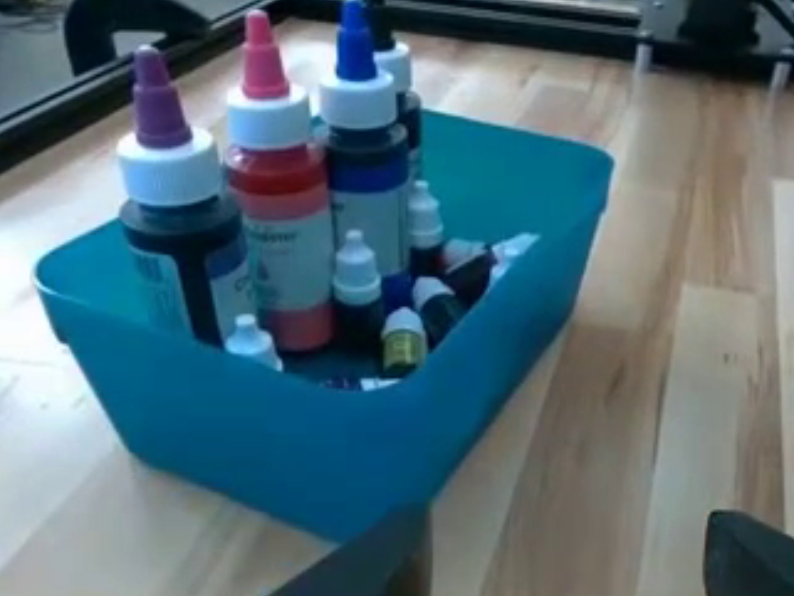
[request] What 3D move, in the hand's own frame, puts the fingertips on the red-tipped bottle at [275, 169], in m?
[reply] left: 0.09 m / up: 0.04 m / forward: 0.18 m
[request] How distant is the teal box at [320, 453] from the gripper fingertips, in m?
[reply] 0.12 m
[request] What's the camera depth reading for the white cap at [359, 288], in m?
[reply] 0.29 m
